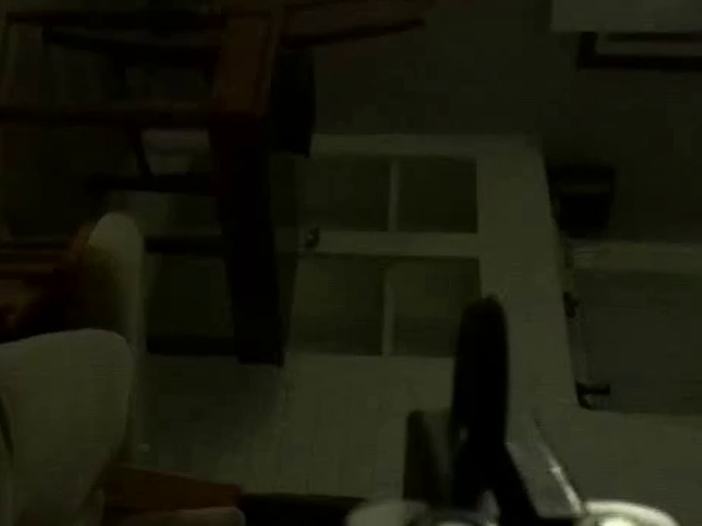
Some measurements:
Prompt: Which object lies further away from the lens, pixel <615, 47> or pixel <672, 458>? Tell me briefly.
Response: Given pixel <615, 47> and pixel <672, 458>, the farther one from the lens is pixel <615, 47>.

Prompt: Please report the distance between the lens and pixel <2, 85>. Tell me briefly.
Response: Looking through the camera, pixel <2, 85> is about 2.17 meters away.

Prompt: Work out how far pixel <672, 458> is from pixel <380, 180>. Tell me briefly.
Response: In the real scene, pixel <672, 458> and pixel <380, 180> are separated by 1.16 meters, point to point.

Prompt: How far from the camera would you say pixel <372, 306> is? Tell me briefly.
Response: Pixel <372, 306> appears at a camera distance of 2.79 meters.

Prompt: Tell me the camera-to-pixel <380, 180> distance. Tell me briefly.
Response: Pixel <380, 180> sits 3.16 meters from the camera.

